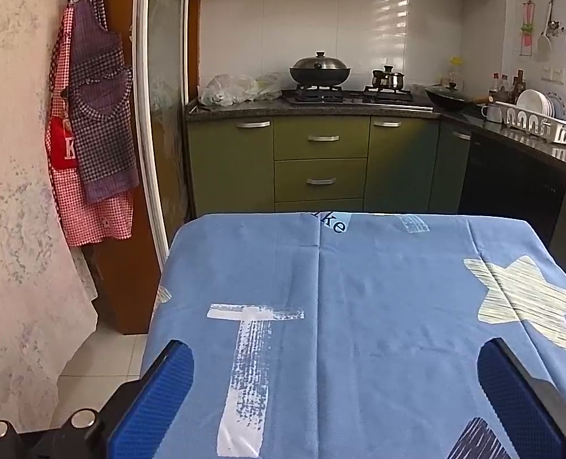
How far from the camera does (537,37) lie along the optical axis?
132.4 cm

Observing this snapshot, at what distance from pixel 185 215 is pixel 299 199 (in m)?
0.557

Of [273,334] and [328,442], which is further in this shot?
[273,334]

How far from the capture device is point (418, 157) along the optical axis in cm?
169.3

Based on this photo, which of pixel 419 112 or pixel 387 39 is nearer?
pixel 419 112

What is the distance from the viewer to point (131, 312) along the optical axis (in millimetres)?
1287

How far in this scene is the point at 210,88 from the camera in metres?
1.706

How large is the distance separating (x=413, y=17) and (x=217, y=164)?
1530 millimetres

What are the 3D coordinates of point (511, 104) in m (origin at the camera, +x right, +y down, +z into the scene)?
(1.173, -0.690, 1.479)

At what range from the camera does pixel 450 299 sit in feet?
1.351

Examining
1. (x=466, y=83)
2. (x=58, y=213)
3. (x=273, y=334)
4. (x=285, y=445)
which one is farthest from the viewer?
(x=466, y=83)

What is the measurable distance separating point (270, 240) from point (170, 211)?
0.829 metres

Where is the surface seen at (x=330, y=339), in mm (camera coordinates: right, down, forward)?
(50, 120, 366)

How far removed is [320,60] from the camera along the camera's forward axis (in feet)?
5.359

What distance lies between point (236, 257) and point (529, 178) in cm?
112.0

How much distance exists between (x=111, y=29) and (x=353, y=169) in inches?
49.79

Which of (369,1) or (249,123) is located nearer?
(249,123)

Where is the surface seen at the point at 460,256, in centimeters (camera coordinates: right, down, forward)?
(27.9, 4.1, 50.3)

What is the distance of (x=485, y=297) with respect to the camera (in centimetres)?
40.8

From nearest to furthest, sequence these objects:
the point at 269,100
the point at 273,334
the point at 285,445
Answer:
the point at 285,445 < the point at 273,334 < the point at 269,100

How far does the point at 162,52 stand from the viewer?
3.713 feet

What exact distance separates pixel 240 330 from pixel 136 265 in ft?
3.049

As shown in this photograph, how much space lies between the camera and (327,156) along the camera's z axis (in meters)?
1.648
